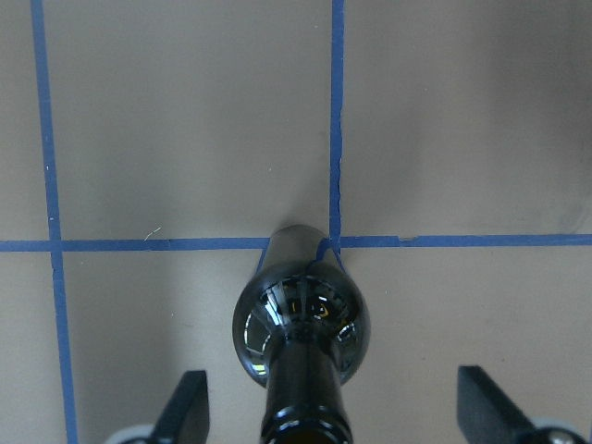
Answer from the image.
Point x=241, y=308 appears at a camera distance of 22 centimeters.
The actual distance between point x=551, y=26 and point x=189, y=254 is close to 36 centimeters.
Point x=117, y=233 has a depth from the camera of 37 centimeters.
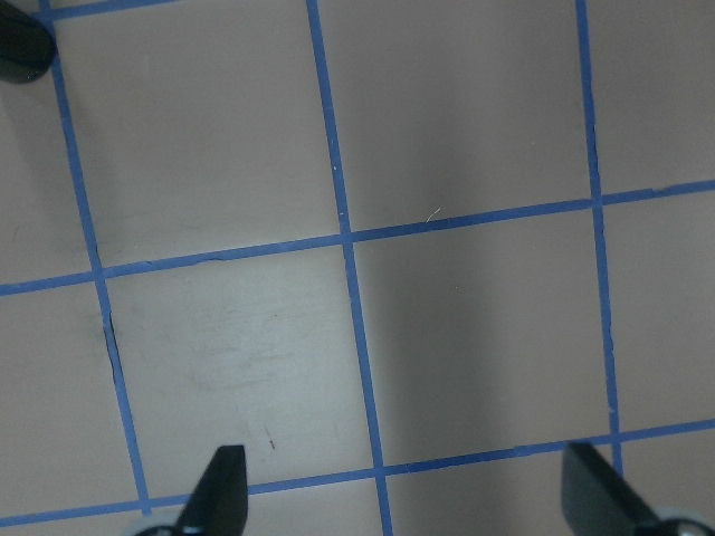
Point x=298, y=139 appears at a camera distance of 48 centimeters.
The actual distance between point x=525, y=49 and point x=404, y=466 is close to 42 centimeters.
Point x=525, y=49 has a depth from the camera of 47 centimeters.
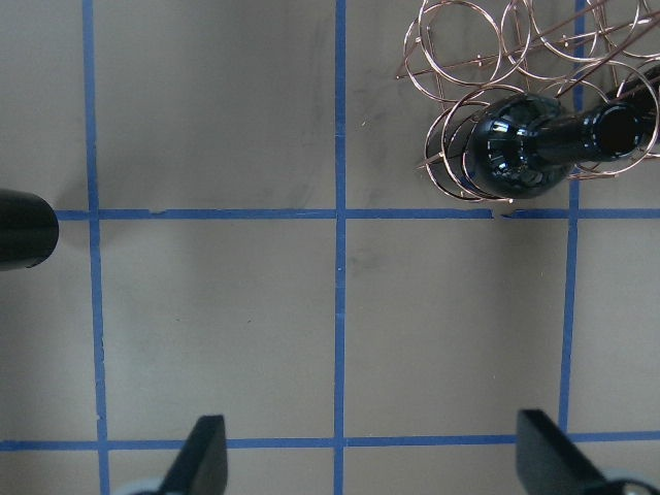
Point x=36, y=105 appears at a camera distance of 46 centimeters.
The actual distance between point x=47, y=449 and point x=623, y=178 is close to 65 centimeters.
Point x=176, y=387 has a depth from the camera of 49 centimeters.
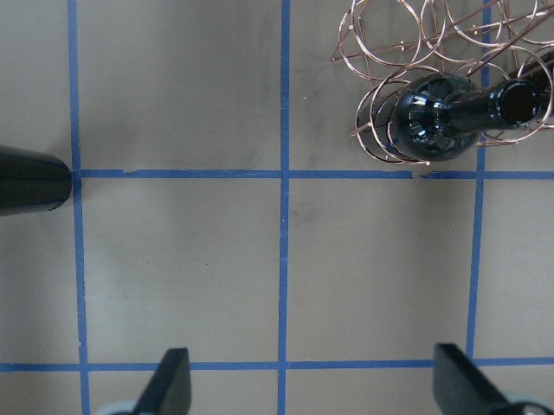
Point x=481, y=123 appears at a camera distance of 25 centimeters.
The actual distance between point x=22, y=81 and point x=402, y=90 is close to 42 centimeters.
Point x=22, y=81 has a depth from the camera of 46 centimeters.
